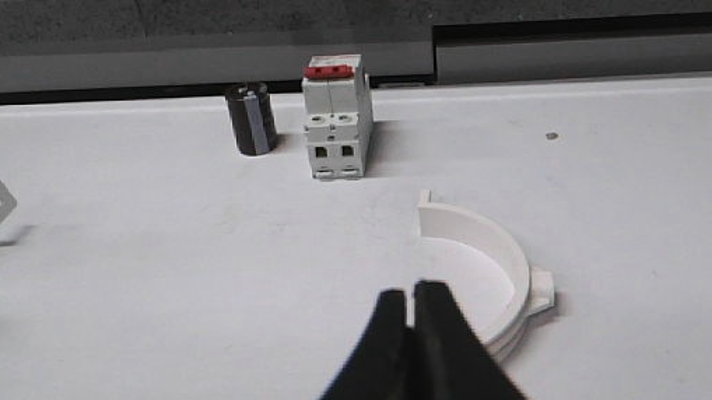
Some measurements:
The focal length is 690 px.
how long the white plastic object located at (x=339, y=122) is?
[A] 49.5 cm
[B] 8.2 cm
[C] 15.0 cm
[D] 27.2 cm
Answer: B
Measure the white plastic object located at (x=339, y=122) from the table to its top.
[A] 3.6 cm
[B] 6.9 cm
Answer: B
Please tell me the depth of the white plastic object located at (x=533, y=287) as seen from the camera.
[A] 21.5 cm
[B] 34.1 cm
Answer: B
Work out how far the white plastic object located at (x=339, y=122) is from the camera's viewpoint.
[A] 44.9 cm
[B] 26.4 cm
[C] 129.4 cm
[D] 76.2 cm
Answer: A
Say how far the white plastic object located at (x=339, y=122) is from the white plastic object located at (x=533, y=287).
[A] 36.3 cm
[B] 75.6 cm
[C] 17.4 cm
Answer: C
